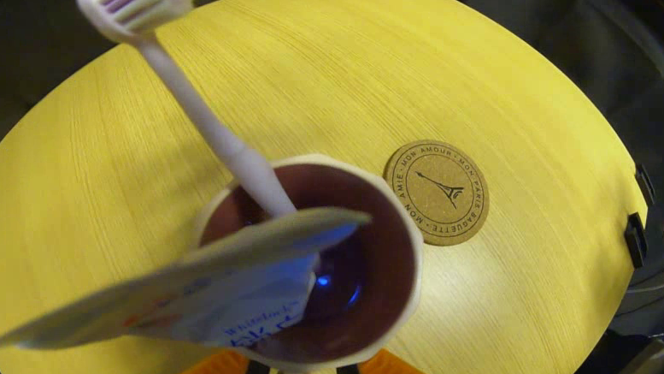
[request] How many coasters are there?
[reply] There is one coaster.
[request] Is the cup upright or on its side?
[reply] The cup is upright.
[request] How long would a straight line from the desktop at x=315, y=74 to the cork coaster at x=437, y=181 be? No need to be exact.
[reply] 160 mm
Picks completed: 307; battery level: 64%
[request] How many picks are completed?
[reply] 307 picks
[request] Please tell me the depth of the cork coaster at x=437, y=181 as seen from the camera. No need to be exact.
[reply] 216 mm
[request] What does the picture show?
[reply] A view down onto a yellow wooden table with a cup holding a toothbrush and a tube, next to a round cork coaster with an Eiffel Tower design.
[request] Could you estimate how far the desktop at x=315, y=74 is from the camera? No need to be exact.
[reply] 250 mm
